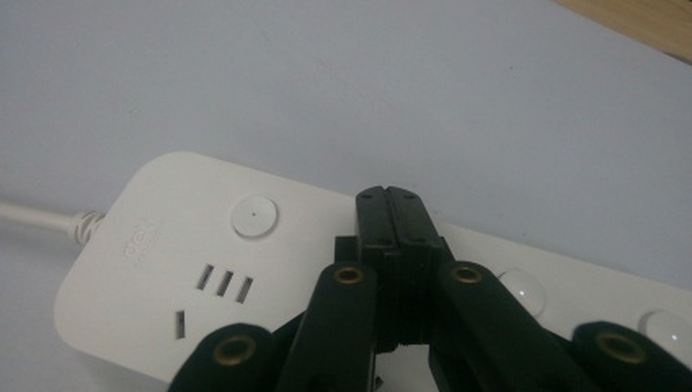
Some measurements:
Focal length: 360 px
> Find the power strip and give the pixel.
(164, 252)
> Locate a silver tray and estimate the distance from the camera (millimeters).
There isn't a silver tray in this view.
